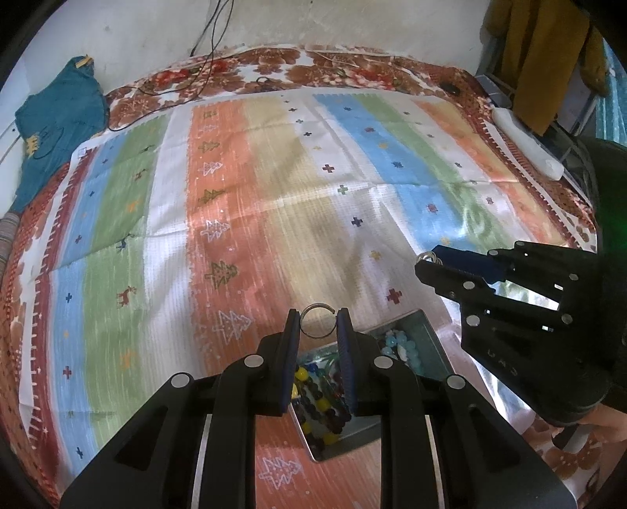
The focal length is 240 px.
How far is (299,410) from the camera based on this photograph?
20.3cm

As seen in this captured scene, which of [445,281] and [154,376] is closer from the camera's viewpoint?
[445,281]

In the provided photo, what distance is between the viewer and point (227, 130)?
1.357 ft

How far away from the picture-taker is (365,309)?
0.269 metres

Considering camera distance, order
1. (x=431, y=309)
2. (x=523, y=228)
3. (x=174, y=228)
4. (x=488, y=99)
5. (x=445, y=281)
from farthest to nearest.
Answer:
(x=488, y=99), (x=523, y=228), (x=174, y=228), (x=431, y=309), (x=445, y=281)

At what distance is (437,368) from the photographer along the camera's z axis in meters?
0.188

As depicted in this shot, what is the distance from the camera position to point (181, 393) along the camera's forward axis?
5.6cm

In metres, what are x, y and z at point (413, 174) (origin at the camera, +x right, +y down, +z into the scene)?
(0.178, -0.157, 0.404)

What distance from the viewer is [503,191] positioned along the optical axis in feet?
1.449

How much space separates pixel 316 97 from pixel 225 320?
22.84 inches

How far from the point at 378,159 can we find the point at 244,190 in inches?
9.71

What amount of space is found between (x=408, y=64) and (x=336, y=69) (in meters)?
0.386

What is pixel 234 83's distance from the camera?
21.27 inches

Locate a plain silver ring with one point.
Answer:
[318,320]

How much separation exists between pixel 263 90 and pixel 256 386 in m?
0.707

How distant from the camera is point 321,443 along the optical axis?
0.184m

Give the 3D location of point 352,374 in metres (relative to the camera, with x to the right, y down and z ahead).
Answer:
(0.012, 0.039, 0.073)

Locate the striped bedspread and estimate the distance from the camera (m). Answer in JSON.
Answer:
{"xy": [243, 219], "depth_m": 0.314}

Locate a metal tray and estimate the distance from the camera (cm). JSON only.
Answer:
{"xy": [425, 337], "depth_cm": 20.2}

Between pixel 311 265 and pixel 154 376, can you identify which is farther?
pixel 311 265
